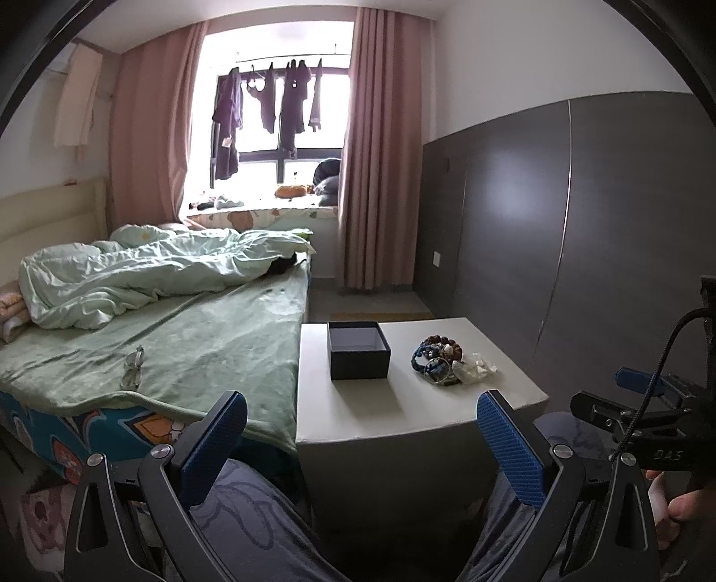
(1) am i right that the dark wall panel at [581, 233] is further from camera than the dark open box at [358, 352]
Solution: Yes.
(2) am i right that the green blanket at [193, 344] is further from camera than the point at [353, 487]
Solution: Yes.
(3) am i right that the point at [196, 376] is further from camera than the point at [470, 112]
Solution: No.
(4) am i right that the point at [385, 518] is further from camera than the point at [442, 211]
Solution: No.
(5) am i right that the low white table at [402, 403] is further from camera than the point at [426, 105]
Solution: No.
(6) Let me know the depth of the point at [360, 546]. I need it in mm.
Solution: 451
